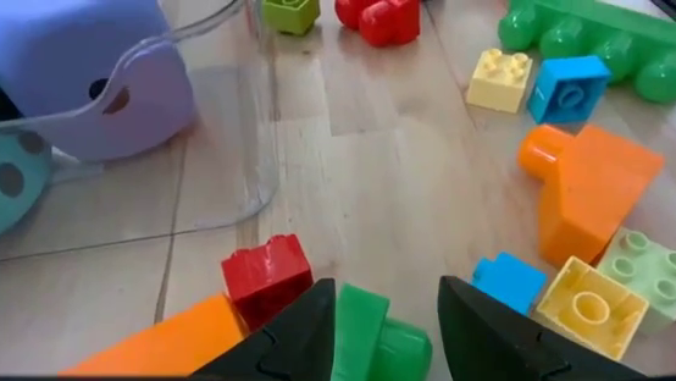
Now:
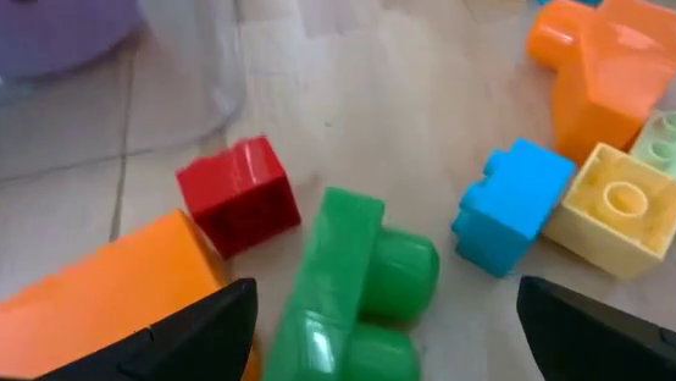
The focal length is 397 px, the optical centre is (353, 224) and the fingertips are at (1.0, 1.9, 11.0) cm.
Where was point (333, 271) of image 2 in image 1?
[345, 357]
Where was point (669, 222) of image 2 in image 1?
[626, 331]
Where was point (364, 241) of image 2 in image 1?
[371, 332]
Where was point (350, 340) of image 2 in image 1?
out of view
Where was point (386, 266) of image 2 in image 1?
[388, 354]
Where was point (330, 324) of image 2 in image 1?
out of view
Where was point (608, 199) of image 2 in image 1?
[576, 307]
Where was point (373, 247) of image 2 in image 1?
[378, 337]
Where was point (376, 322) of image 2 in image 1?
out of view
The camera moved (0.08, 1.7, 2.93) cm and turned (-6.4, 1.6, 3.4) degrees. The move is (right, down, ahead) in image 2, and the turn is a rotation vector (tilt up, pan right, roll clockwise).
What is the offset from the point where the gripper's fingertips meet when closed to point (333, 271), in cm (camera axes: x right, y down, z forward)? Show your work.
Match in image 1: (345, 357)
Lens distortion: small
Corrected for the turn = (345, 357) rotated by (6.4, -1.6, -3.4) degrees = (341, 310)
Shift in y = 310 - 271 = 39 px
Pixels from centre = 310 - 224 = 86 px
Depth = (focal length × move down - pixels from centre × move ahead) / shift = (397 × 1.7 - 86 × 2.93) / 39 = (674.9 - 251.98) / 39 = 422.92 / 39 = 10.8 cm
Right of the camera = (x - centre x) × depth / focal length = (333 - 353) × 10.8 / 397 = -0.5 cm
Down from the camera = (y - centre y) × depth / focal length = (271 - 224) × 10.8 / 397 = 1.3 cm
Offset = (right, down, depth) - fingertips = (-0.5, 1.3, 10.8) - (1.0, 1.9, 11.0) = (-1.5, -0.6, -0.2) cm
Would closing now pinch that exact spot? yes
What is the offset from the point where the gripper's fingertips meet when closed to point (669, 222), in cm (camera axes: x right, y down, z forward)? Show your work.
Match in image 1: (626, 331)
Lens distortion: small
Corrected for the turn = (626, 331) rotated by (6.4, -1.6, -3.4) degrees = (609, 268)
Shift in x = 609 - 669 = -60 px
Pixels from centre = 609 - 353 = 256 px
Depth = (focal length × move right - pixels from centre × move ahead) / shift = (397 × 0.08 - 256 × 2.93) / (-60) = (31.76 - 750.08) / (-60) = -718.32 / (-60) = 12.0 cm
Right of the camera ≈ 9.7 cm
Down from the camera ≈ 0.0 cm
Offset = (right, down, depth) - fingertips = (9.7, 0.0, 12.0) - (1.0, 1.9, 11.0) = (8.7, -1.9, 1.0) cm
Would closing now pinch that exact spot? no
